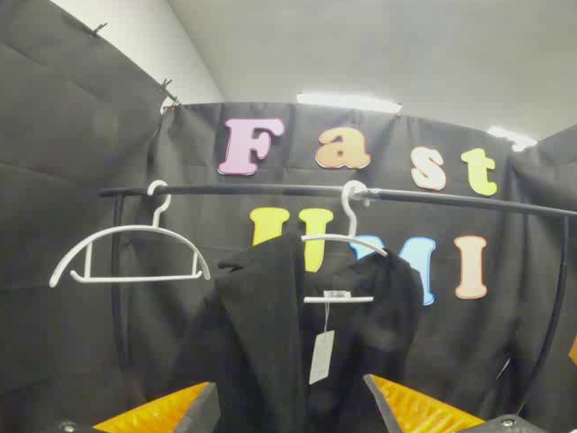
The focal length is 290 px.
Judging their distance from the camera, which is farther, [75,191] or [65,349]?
[75,191]

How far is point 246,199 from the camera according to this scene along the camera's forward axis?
1.16m

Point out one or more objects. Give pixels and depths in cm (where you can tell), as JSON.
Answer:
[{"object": "plain black fabric garment", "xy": [289, 363], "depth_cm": 25.5}, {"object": "black metal rail", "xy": [289, 191], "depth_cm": 43.9}, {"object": "white plastic hanger", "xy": [343, 252]}]

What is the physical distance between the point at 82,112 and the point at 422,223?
4.685ft

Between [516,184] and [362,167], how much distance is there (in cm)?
70.4

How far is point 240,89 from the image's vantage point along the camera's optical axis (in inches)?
116.42

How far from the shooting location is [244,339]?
0.24 metres

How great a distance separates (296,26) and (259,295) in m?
2.60

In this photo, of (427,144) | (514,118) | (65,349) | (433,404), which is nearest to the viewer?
(433,404)

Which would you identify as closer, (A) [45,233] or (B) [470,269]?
(A) [45,233]

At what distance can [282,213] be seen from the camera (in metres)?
1.11

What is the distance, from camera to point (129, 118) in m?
1.11

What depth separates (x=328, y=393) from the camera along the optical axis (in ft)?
1.26

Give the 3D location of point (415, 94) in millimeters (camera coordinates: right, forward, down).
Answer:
(1304, 2508, -1473)

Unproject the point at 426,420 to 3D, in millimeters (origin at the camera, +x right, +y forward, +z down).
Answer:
(57, 76, 93)

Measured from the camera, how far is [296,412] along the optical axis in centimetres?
23.7

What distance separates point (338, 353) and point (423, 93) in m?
2.97

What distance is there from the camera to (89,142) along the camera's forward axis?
2.899 feet
